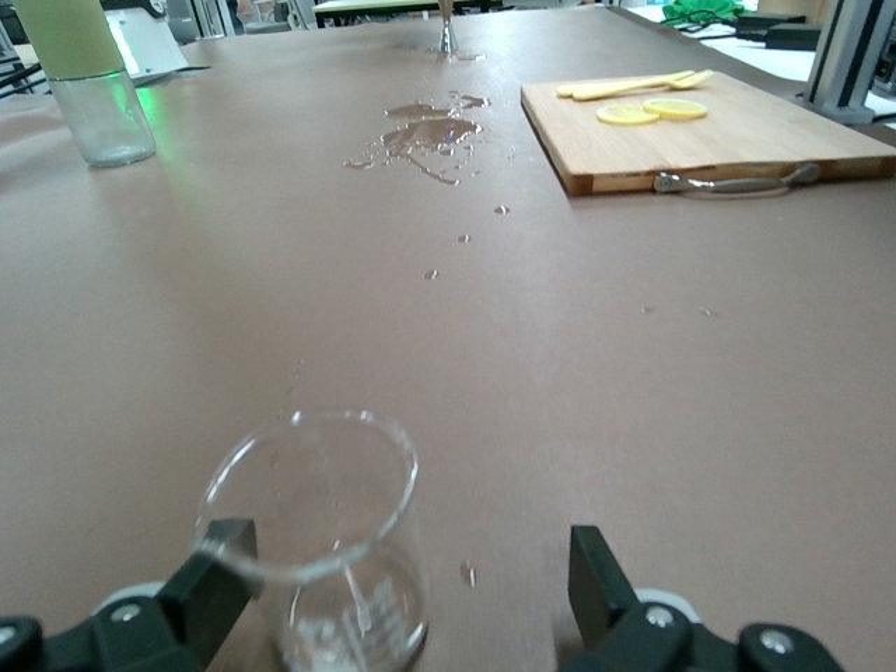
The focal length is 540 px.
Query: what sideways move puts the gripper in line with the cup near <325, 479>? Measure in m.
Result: left 0.035m
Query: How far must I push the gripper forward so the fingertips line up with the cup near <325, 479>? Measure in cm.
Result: 3.5cm
